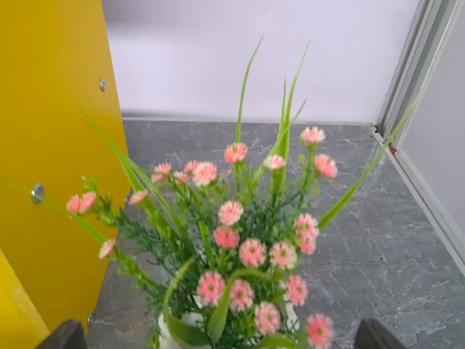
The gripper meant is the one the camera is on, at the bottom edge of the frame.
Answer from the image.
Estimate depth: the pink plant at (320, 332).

11.2cm

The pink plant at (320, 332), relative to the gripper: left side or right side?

Right

